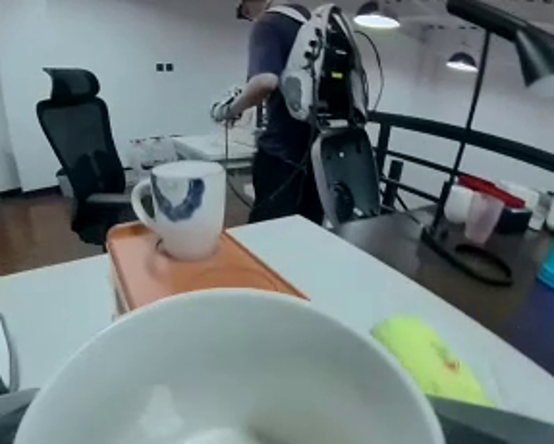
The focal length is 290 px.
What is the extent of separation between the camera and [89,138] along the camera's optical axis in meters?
1.250

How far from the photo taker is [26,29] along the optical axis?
7.030ft

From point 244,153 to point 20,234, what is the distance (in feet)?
7.314

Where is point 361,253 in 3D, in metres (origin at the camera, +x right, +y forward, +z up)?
(0.149, 0.508, -0.054)

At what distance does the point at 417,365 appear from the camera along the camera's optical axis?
22.0cm

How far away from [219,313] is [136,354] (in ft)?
0.101

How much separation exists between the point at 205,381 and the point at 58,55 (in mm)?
3963

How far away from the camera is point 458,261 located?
51.7 cm

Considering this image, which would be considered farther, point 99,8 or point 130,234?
point 99,8

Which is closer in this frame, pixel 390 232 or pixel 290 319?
pixel 290 319

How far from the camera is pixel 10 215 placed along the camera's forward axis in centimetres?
229.1

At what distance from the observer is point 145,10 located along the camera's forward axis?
294.2cm

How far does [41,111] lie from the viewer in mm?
939

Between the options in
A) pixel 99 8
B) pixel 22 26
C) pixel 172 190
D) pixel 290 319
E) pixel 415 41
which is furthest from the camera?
pixel 415 41

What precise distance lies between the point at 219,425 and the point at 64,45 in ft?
13.140

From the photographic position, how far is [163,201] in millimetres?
265

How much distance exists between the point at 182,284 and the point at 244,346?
178 mm

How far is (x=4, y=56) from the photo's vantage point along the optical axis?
6.868 feet

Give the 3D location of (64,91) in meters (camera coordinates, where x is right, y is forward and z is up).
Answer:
(-0.928, 1.061, 0.624)

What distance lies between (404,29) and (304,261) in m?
5.614

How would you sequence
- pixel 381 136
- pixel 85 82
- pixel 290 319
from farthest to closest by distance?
pixel 381 136
pixel 85 82
pixel 290 319

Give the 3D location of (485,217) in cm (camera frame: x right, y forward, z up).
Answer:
(49.1, 63.8, 2.0)

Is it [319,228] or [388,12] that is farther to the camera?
[388,12]
